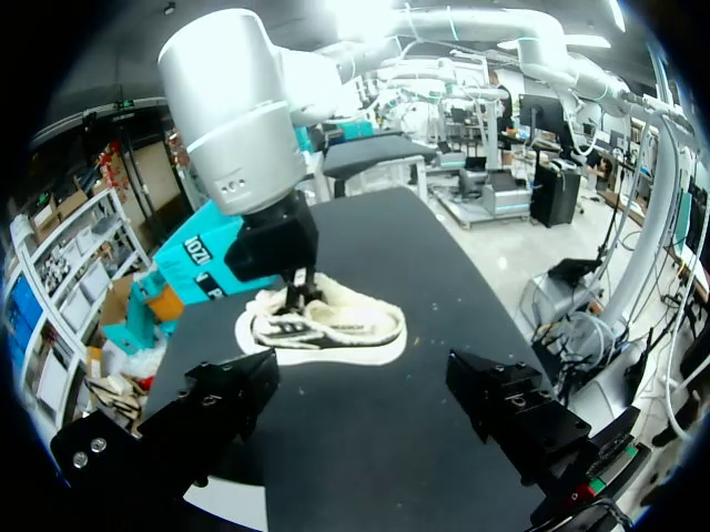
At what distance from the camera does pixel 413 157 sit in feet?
4.163

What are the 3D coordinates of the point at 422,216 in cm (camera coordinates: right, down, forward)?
(16.0, -14.4, 58.7)

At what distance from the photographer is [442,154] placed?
2.842 metres

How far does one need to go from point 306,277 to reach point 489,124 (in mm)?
2174

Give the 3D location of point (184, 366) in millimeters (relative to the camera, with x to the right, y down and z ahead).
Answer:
(-341, 183, 333)

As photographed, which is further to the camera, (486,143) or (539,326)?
(486,143)

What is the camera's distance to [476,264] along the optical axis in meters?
1.461

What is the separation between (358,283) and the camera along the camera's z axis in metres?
0.429

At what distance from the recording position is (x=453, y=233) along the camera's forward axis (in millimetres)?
1804

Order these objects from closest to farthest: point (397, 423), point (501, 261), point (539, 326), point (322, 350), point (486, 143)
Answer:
point (397, 423), point (322, 350), point (539, 326), point (501, 261), point (486, 143)

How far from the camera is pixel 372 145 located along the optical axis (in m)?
1.733

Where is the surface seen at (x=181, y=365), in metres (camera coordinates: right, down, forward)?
(-0.355, 0.184, 0.336)

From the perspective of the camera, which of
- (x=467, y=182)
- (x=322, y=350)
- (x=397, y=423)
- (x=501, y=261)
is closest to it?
(x=397, y=423)

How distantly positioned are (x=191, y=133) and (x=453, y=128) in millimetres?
4116

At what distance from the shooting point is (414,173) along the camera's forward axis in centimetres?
138.1

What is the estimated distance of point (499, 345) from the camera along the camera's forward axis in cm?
27.1

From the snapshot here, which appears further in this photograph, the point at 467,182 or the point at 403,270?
the point at 467,182

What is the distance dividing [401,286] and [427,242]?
14.6cm

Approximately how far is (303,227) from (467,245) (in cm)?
167.5

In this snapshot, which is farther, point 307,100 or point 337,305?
point 337,305

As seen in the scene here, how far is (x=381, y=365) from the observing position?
29.3 cm

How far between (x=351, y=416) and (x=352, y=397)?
26 mm

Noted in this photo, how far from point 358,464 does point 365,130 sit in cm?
297.7
